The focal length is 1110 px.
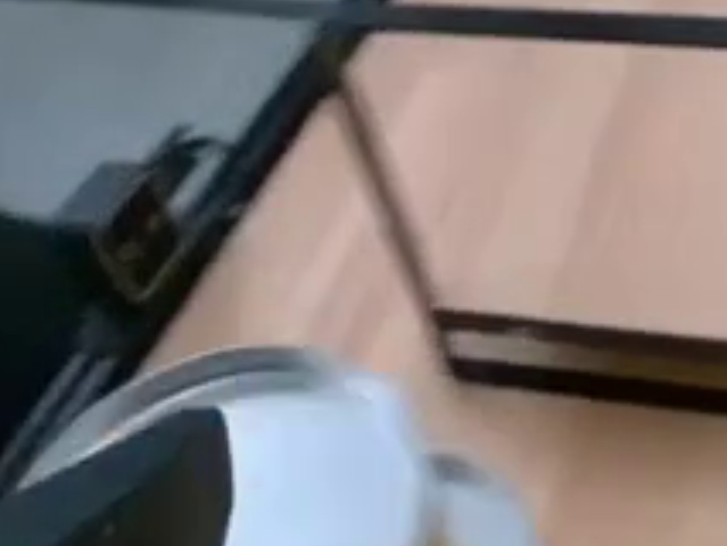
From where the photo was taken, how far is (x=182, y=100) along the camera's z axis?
2.145 m

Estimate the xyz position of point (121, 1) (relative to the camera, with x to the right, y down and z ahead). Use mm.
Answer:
(-497, -571, 2427)

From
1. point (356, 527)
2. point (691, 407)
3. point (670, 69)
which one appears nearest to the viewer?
point (356, 527)

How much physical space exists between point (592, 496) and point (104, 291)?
0.223 meters

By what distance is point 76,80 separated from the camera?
227.3cm

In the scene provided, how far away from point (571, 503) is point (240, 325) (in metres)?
0.170

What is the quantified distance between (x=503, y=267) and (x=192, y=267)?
165 mm

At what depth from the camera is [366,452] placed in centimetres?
17.9

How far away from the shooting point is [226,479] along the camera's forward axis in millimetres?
110

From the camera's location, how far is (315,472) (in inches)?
7.11

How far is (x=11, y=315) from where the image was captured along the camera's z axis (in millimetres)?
560

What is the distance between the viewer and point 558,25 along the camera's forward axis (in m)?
0.271

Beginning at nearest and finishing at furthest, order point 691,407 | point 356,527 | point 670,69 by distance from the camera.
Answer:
point 356,527
point 691,407
point 670,69

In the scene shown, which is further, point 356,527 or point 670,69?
point 670,69

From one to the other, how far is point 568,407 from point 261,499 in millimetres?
247

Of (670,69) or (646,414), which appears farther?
(670,69)

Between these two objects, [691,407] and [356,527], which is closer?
[356,527]

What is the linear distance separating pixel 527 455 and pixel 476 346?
0.146ft

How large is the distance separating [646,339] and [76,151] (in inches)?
73.07

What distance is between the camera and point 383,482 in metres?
0.174

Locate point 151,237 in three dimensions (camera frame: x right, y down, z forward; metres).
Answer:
(-0.087, -0.015, 0.487)

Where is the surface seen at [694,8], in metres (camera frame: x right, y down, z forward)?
(0.152, -0.122, 0.489)

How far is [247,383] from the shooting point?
0.199m
